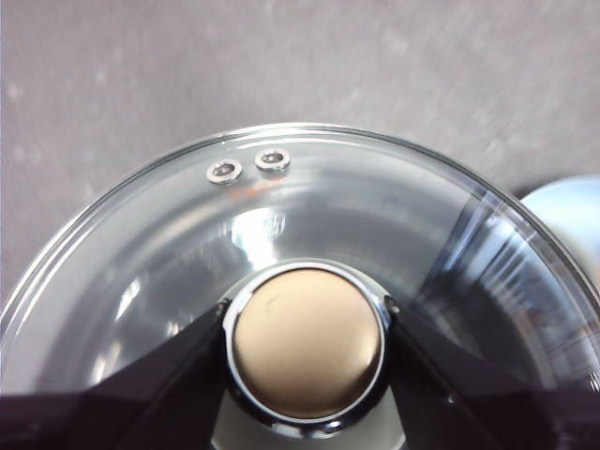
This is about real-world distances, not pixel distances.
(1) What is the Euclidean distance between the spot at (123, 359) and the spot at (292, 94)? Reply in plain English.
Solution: roughly 30.3 centimetres
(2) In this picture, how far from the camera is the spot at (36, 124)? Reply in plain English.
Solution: 39.8 centimetres from the camera.
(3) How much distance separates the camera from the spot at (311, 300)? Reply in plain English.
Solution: That's 10.4 centimetres.
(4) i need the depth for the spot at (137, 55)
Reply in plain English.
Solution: Somewhere near 42.1 centimetres.
